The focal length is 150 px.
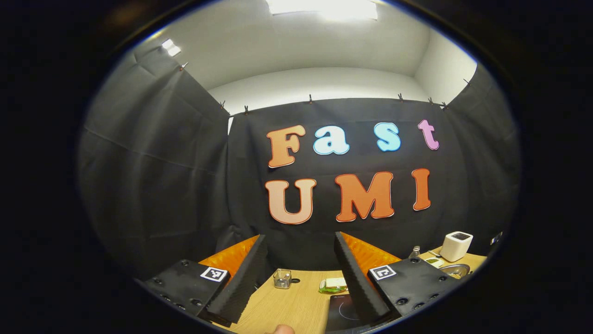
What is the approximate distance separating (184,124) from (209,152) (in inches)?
10.82

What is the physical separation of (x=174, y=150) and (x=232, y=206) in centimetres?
55.2

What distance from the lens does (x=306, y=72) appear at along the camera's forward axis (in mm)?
1937

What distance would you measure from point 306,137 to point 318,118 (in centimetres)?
19.9

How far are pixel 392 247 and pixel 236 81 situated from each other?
3.203 meters

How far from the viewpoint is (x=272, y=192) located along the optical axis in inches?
35.61

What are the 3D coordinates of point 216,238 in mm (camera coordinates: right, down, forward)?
(-465, 458, 688)

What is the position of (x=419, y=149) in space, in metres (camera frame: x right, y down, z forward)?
(0.840, -0.153, 0.730)

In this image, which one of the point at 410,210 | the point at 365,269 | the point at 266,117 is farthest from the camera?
the point at 266,117

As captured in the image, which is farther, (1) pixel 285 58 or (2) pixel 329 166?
(1) pixel 285 58

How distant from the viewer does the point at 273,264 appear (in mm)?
789

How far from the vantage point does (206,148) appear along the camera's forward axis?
0.766 meters

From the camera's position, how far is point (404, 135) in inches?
30.94

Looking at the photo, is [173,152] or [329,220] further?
[329,220]

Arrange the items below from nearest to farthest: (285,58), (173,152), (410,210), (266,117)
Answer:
1. (173,152)
2. (410,210)
3. (266,117)
4. (285,58)

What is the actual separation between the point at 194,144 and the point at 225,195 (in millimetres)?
434

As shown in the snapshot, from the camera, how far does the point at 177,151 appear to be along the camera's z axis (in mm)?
524

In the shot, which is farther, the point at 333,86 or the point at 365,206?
the point at 333,86

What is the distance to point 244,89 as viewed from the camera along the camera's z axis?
79.43 inches

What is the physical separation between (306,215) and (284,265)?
42.9 cm

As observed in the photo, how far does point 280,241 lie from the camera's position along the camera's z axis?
81.4cm

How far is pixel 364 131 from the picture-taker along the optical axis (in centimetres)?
87.1

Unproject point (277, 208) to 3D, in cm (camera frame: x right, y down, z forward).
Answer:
(-11.1, 27.1, 86.7)
